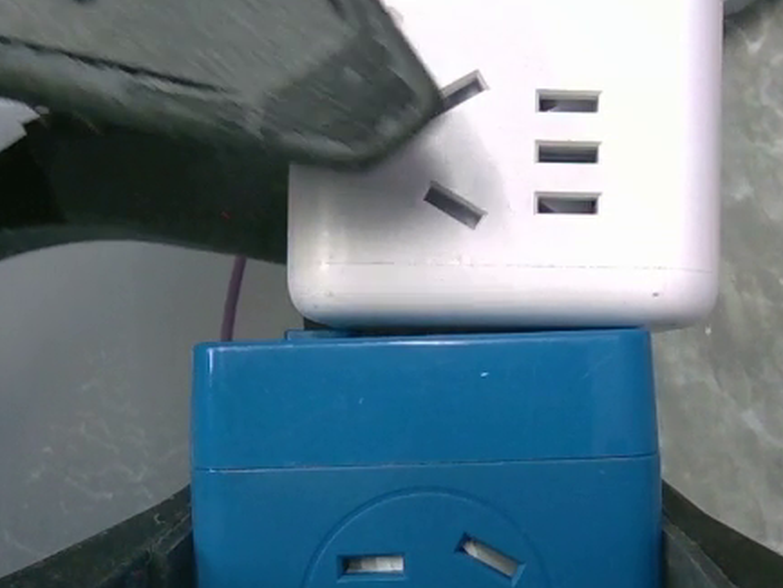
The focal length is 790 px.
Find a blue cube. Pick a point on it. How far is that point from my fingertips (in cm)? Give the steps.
Where the fingertips would meet: pixel (443, 462), depth ≈ 14.9 cm
Blue cube: pixel (429, 467), depth ≈ 9.5 cm
Ahead = object depth − fingertip depth = 9.5 − 14.9 = -5.4 cm
Right of the fingertips ≈ 0.0 cm
Down from the fingertips ≈ -0.6 cm
Straight-line distance = √(ahead² + right² + down²) = √((-5.4)² + 0.0² + (-0.6)²) = 5.4 cm
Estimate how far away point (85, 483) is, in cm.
52.1
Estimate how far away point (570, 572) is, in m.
0.095
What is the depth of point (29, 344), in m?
0.565
